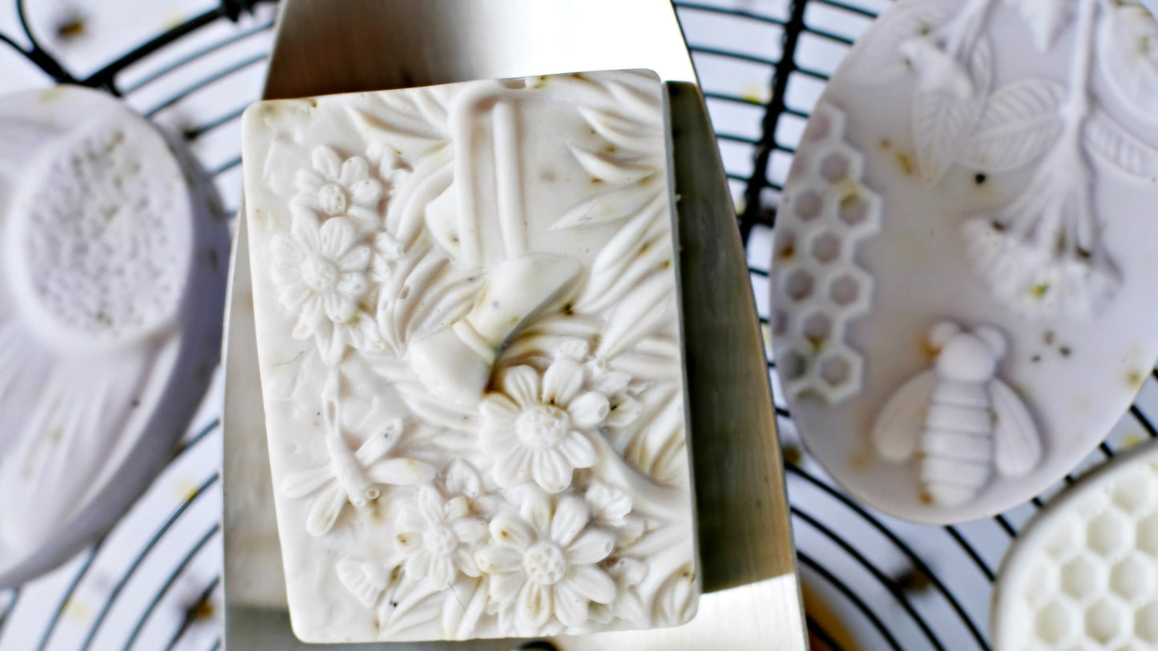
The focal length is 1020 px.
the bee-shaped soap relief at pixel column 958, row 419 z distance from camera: 17.9 centimeters
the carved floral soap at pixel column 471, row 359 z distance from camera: 14.4 centimeters
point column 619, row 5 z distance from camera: 16.0 centimeters
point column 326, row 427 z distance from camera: 15.0 centimeters
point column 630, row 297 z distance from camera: 14.6 centimeters
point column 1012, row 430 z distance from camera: 18.0 centimeters
